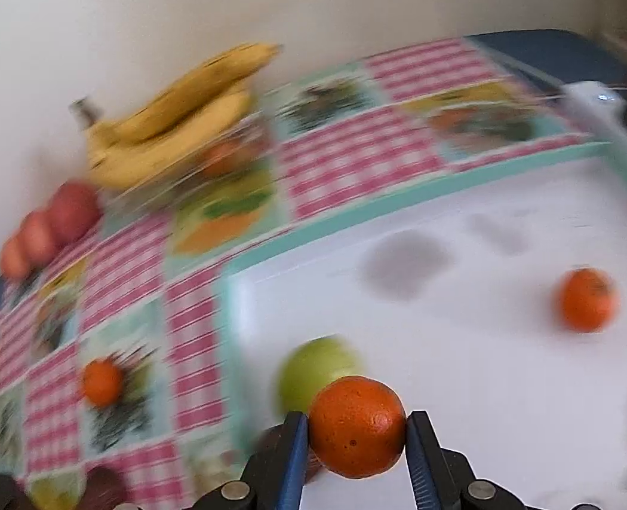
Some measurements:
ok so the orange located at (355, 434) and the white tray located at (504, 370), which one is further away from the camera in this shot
the white tray

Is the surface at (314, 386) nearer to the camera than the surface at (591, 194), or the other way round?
the surface at (314, 386)

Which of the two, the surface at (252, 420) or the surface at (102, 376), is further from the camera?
the surface at (102, 376)

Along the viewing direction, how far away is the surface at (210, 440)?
about 20.9 cm

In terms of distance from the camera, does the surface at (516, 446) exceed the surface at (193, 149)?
no

